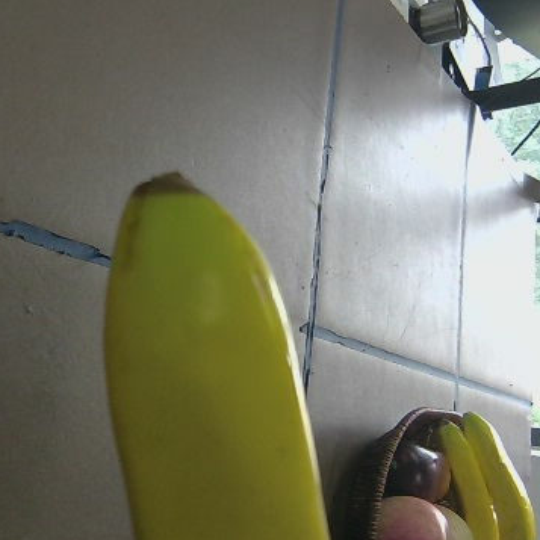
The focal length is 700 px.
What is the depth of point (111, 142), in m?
0.442
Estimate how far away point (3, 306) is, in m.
0.374
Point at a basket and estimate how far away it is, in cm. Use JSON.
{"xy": [365, 533], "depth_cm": 62.0}
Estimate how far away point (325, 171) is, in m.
0.665
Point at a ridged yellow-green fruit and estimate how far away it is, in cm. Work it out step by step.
Location: (214, 439)
Edge pixels: (111, 412), (298, 382)
Size in pixels = sqrt((298 - 111)^2 + (412 - 382)^2) = 189 px
Real size: about 3.5 cm
Depth = focal length * real size / size in pixels = 700 * 3.5 / 189 = 13.0 cm
